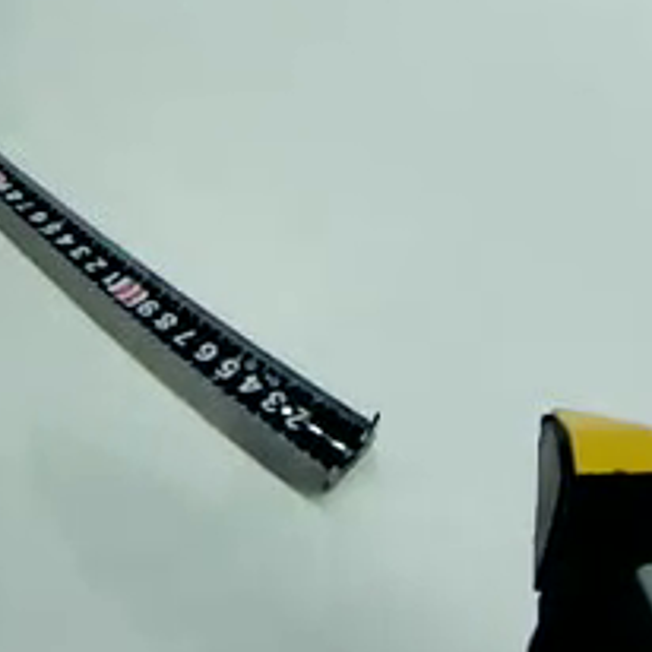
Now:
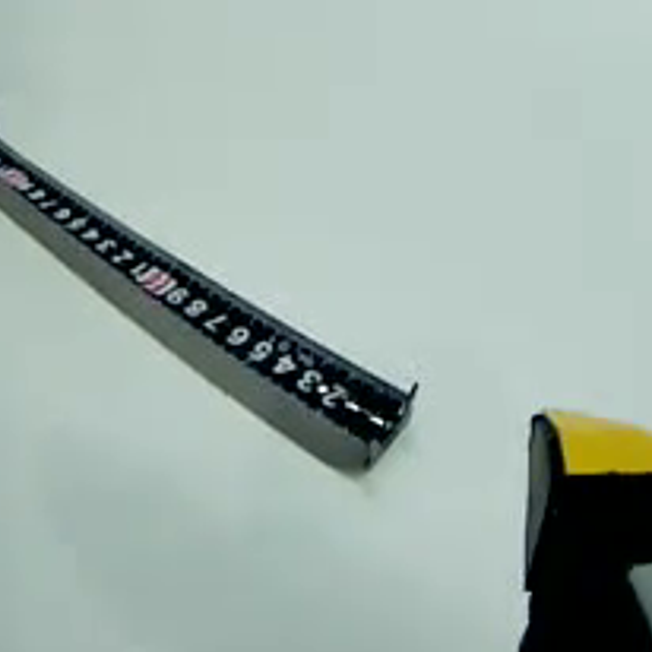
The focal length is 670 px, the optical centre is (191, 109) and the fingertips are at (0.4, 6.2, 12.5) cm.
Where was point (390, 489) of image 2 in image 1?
[351, 513]
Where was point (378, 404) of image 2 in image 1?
[340, 429]
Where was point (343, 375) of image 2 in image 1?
[308, 398]
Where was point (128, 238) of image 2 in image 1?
[101, 246]
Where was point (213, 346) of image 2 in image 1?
[181, 361]
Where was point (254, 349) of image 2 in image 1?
[221, 367]
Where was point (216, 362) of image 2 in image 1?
[184, 377]
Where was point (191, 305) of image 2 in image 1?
[161, 318]
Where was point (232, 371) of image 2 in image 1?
[199, 388]
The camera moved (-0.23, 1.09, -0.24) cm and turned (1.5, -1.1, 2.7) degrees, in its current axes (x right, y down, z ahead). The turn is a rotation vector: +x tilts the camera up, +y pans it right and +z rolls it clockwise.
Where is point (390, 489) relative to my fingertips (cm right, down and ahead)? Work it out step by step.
In image 1: (351, 513)
Lens distortion: too large to triangulate
Depth by eye ≈ 17.3 cm
Right of the camera ≈ 6.0 cm
Down from the camera ≈ 11.5 cm
Offset = (right, down, depth) - fingertips = (6.0, 11.5, 17.3) - (0.4, 6.2, 12.5) = (5.6, 5.3, 4.8) cm
If I closed now, would that point be between the fingertips? no
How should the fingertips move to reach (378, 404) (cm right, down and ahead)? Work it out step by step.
In image 1: (340, 429)
Lens distortion: too large to triangulate
Depth by eye ≈ 18.4 cm
Right of the camera ≈ 5.7 cm
Down from the camera ≈ 9.0 cm
Offset = (right, down, depth) - fingertips = (5.7, 9.0, 18.4) - (0.4, 6.2, 12.5) = (5.3, 2.8, 5.9) cm
If I closed now, would that point be between the fingertips? no
